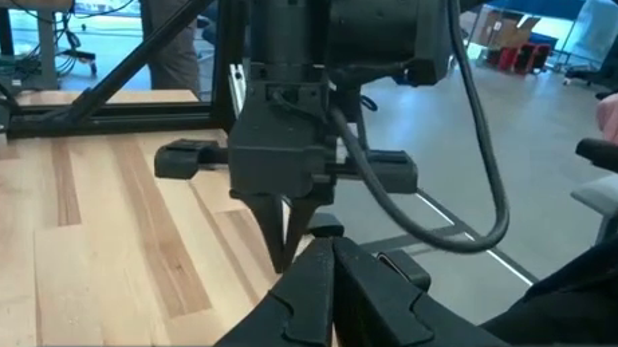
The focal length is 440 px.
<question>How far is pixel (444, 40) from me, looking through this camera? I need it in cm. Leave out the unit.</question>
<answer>25.6</answer>
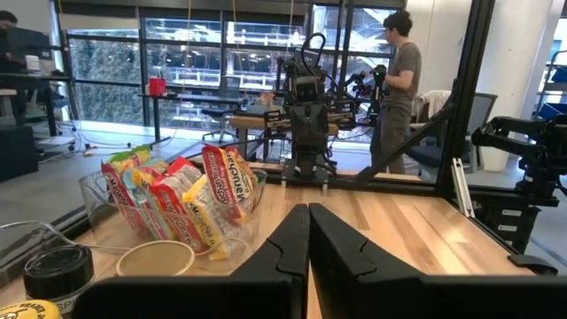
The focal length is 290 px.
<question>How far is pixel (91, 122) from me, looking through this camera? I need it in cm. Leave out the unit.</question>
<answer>474.1</answer>
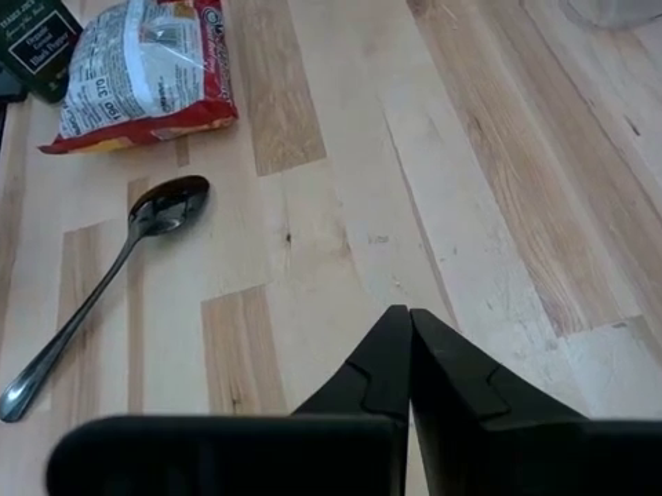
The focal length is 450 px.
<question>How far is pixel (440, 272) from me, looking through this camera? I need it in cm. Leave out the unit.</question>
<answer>23.8</answer>
